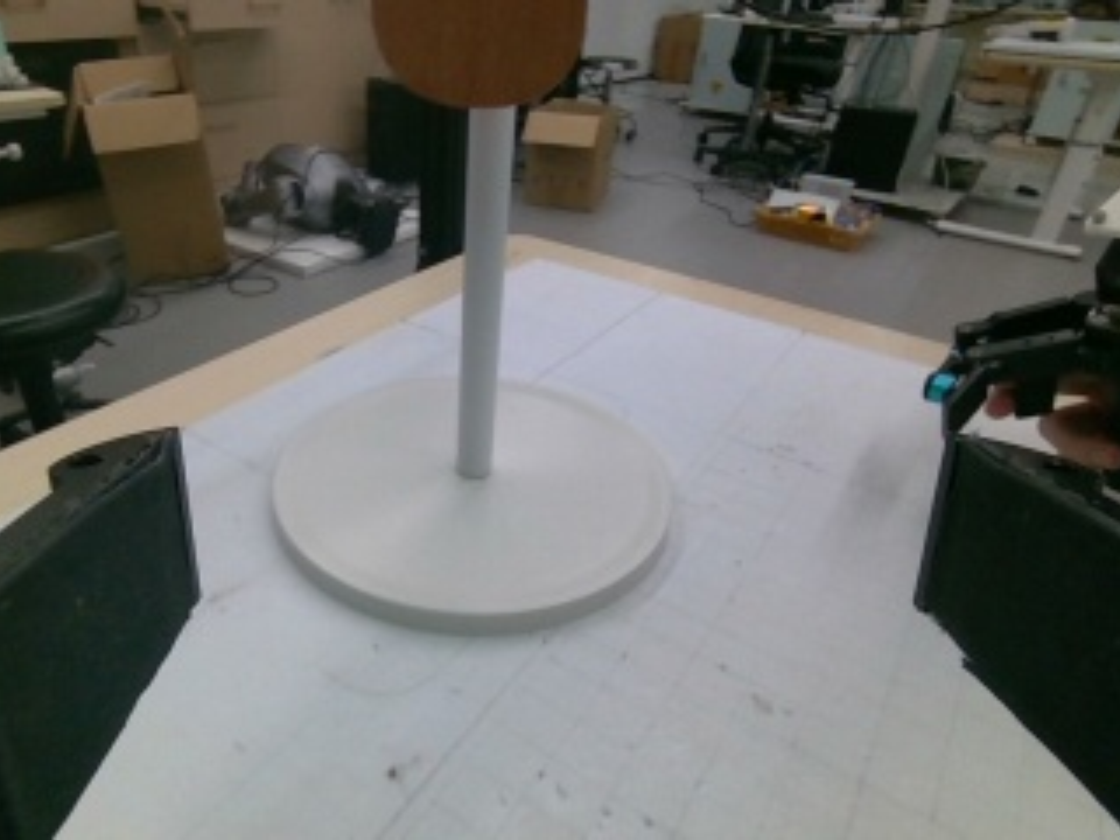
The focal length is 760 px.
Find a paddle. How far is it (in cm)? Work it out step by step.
Pixel: (481, 54)
Endpoints: (383, 54), (579, 54)
Apparent span = 579 − 383 = 196 px
True span ≈ 7.4 cm
Distance from the camera = focal length × true span / apparent span = 760 × 7.4 / 196 = 28.7 cm
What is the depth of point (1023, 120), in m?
3.666
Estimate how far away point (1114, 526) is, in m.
0.068
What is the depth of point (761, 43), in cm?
366.9
